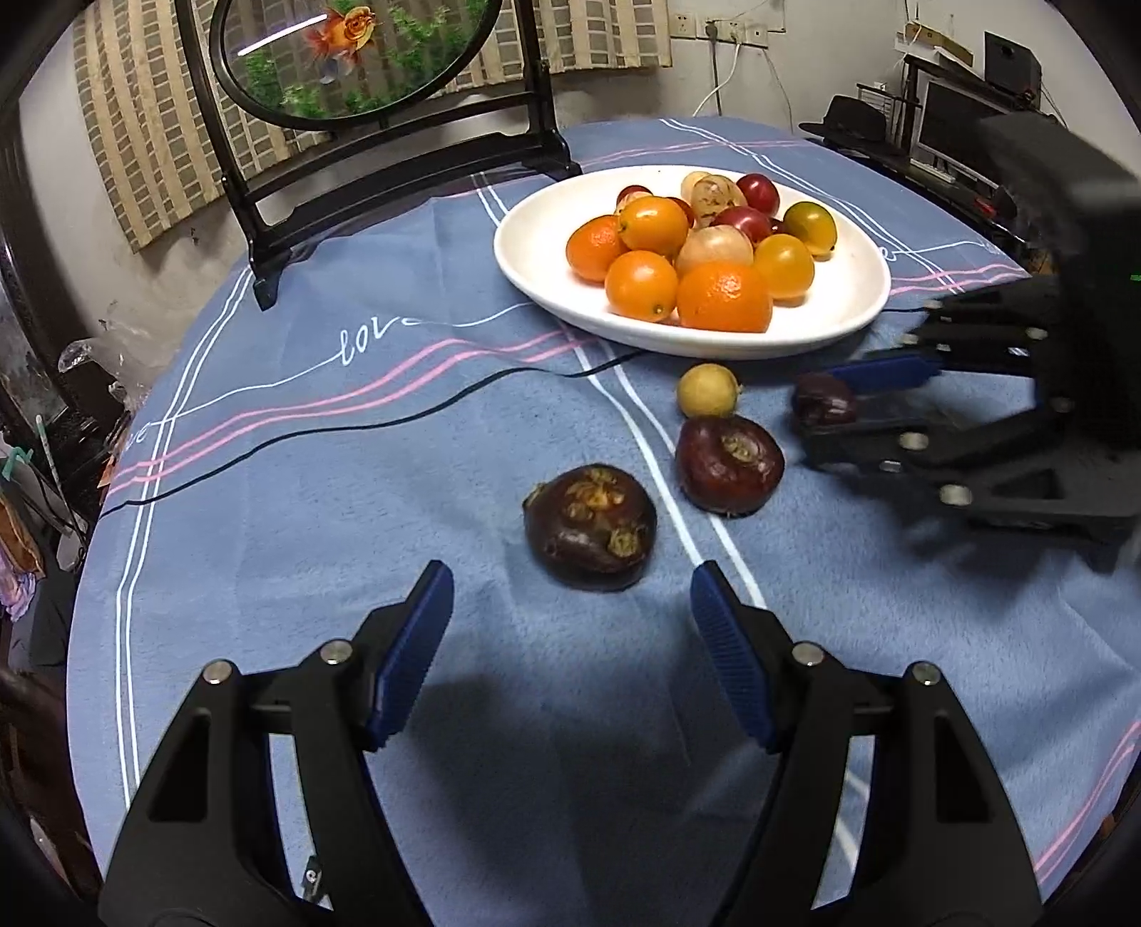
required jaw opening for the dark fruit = 4.3 cm
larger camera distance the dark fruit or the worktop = the worktop
